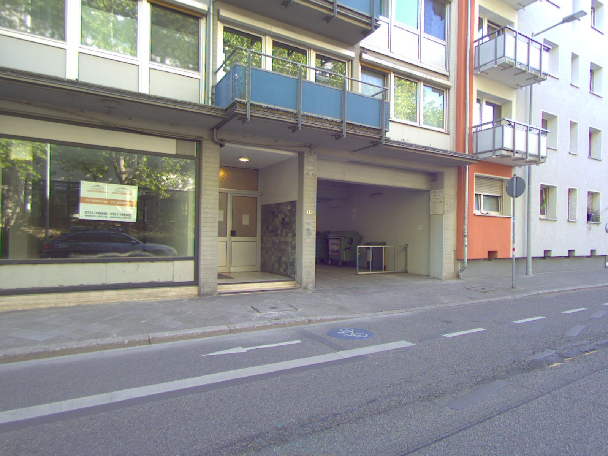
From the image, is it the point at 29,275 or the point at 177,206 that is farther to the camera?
the point at 177,206

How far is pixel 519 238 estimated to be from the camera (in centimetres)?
1409

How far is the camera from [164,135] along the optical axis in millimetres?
7829

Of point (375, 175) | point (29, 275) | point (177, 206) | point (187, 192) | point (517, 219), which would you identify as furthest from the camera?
point (517, 219)

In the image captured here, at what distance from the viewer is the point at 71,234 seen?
18821 mm

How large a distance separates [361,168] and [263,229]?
3417 millimetres

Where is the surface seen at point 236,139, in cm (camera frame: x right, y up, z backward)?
(-155, 194, -854)

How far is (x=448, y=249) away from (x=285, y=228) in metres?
5.73

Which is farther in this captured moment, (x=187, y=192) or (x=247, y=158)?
(x=247, y=158)

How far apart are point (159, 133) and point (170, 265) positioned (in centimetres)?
268

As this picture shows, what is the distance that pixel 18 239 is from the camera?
10.7m

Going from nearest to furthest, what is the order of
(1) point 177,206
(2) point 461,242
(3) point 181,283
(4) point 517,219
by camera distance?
(3) point 181,283 → (1) point 177,206 → (2) point 461,242 → (4) point 517,219

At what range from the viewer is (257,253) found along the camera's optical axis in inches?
454

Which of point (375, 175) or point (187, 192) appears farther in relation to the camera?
point (375, 175)

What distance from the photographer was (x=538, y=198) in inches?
619

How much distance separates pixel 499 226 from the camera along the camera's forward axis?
13.5 m

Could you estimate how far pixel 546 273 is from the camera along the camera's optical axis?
1380cm

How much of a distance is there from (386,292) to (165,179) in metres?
7.08

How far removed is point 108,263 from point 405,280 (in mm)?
7938

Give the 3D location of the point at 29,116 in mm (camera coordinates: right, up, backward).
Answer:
(-4902, 1918, -6666)

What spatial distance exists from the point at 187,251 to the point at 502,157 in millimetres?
10664

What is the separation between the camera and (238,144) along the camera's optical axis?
29.1ft

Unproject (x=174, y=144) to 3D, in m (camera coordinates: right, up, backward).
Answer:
(-2.76, 1.72, -7.97)
